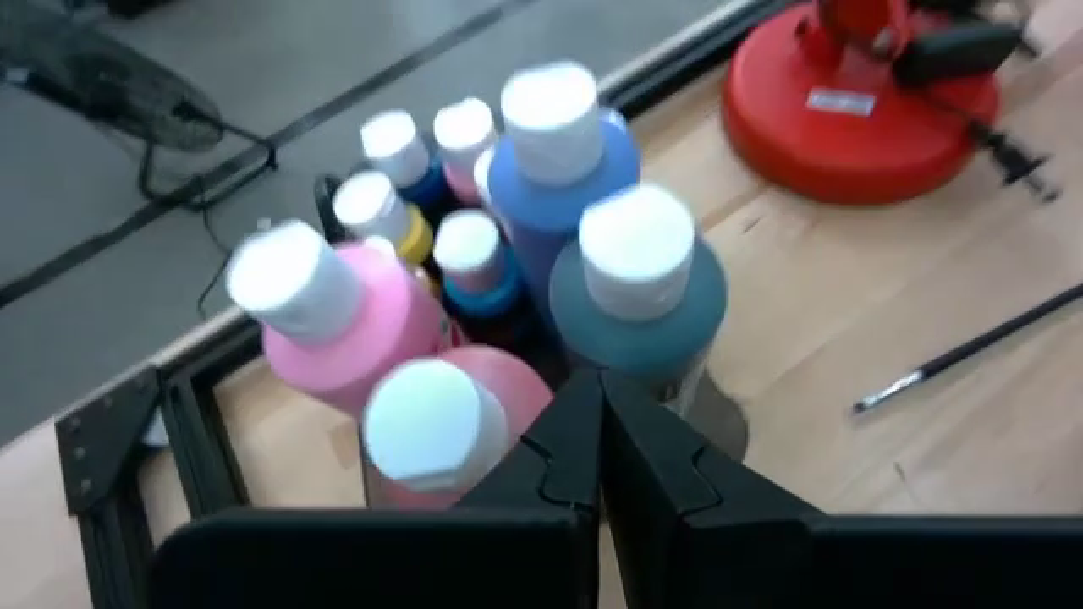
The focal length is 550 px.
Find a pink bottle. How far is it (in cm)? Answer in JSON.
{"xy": [351, 318], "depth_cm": 15.7}
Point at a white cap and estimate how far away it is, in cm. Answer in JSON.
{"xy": [637, 227], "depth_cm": 13.0}
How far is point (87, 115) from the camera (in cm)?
132.5
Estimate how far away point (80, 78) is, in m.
1.222
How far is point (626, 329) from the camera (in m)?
0.140
